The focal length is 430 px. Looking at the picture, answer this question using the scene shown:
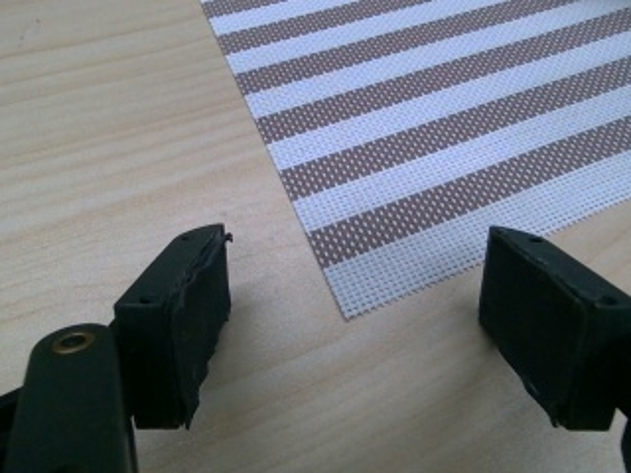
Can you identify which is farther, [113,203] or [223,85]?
[223,85]

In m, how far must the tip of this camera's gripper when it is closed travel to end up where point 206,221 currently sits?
0.044

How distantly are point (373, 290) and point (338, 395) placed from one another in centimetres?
2.7

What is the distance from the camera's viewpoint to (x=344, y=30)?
0.161 metres

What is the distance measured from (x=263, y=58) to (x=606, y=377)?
139 millimetres

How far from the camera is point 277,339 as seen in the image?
0.104 m

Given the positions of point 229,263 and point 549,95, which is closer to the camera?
point 229,263

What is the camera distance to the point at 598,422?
0.208 ft

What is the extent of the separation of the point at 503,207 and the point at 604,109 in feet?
0.189

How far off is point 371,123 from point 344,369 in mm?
78

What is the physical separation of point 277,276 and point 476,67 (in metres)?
0.104

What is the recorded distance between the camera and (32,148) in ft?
0.439

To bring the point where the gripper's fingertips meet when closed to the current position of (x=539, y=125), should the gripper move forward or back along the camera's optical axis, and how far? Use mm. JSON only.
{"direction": "forward", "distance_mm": 23}

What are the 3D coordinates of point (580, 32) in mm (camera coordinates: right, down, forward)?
(101, -78, 160)

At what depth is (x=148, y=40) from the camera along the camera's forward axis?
15.9 cm

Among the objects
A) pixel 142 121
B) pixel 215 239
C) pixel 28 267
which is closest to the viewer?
pixel 215 239

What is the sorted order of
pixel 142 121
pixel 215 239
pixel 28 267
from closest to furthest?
pixel 215 239, pixel 28 267, pixel 142 121

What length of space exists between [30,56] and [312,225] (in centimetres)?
12.5

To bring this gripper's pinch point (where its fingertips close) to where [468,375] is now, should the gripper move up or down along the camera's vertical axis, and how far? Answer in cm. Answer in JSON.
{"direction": "down", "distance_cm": 2.5}

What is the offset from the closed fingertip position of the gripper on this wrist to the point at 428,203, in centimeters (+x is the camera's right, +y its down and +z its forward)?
(2.1, -1.7, 0.9)

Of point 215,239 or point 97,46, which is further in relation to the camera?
point 97,46

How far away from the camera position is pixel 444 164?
0.129m

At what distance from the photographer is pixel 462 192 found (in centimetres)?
12.4

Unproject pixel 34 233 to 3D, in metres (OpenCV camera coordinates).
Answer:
(-0.078, -0.001, 0.119)

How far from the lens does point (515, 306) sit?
0.078 m

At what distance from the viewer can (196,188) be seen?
0.413 ft

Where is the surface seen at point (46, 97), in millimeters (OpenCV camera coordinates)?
(-91, -47, 145)
